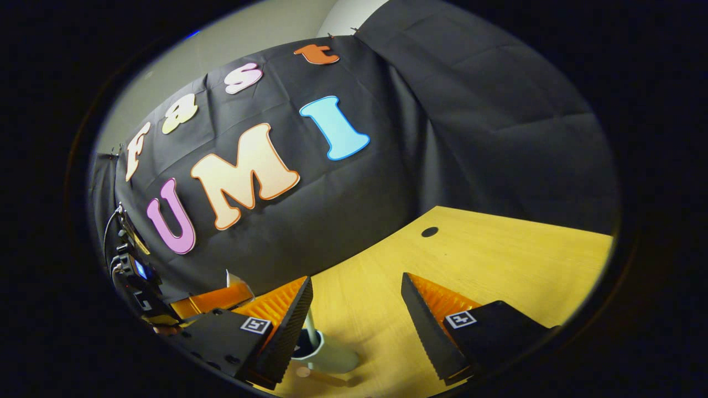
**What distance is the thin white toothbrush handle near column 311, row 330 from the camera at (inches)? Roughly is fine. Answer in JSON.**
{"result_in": 7}

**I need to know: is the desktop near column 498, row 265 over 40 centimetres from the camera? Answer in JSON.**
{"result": false}

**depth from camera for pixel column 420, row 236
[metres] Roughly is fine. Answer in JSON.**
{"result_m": 0.46}

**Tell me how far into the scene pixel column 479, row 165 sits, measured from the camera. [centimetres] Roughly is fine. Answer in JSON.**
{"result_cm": 53}

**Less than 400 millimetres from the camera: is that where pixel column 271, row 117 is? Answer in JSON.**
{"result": false}

